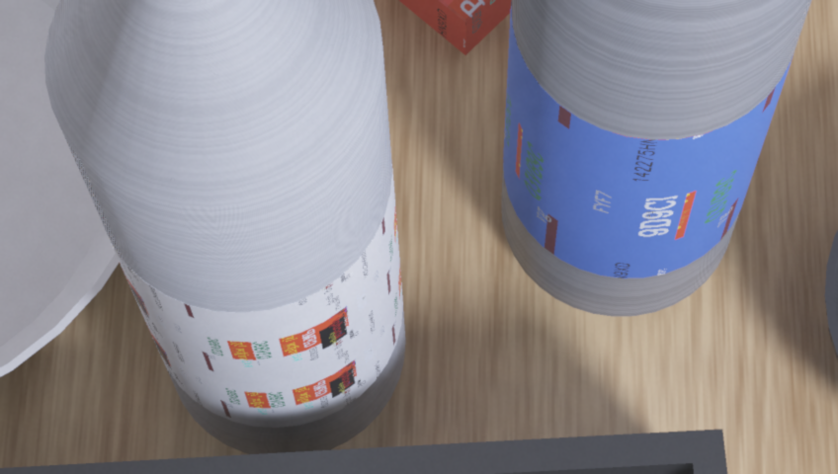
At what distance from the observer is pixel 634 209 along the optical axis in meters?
0.629

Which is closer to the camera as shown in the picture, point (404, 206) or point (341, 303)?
point (341, 303)

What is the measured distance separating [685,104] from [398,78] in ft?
0.729

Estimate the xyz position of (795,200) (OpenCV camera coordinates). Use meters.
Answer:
(0.143, -0.014, 0.740)

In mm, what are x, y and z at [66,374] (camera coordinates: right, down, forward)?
(-130, 51, 719)

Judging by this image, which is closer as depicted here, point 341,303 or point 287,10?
point 287,10

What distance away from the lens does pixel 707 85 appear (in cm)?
54.9

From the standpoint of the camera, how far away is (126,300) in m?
0.730

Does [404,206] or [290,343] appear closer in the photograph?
[290,343]

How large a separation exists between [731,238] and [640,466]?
0.457 ft

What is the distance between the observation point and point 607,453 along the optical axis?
0.626 metres

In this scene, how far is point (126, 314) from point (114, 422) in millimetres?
42

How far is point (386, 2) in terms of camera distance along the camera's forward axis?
77.5 centimetres

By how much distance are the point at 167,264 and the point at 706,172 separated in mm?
178

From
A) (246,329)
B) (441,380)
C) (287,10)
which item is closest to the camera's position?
(287,10)

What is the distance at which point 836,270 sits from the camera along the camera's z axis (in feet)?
2.240

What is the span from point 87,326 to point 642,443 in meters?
0.221

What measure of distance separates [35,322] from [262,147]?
0.264 metres

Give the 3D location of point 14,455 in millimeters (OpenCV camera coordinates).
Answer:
(-147, 79, 708)

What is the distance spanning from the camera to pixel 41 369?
2.362 feet

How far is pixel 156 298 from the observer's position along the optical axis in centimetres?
57.5

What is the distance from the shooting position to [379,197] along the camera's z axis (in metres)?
0.556

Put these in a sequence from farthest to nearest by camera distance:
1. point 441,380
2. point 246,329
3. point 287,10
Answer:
point 441,380 → point 246,329 → point 287,10
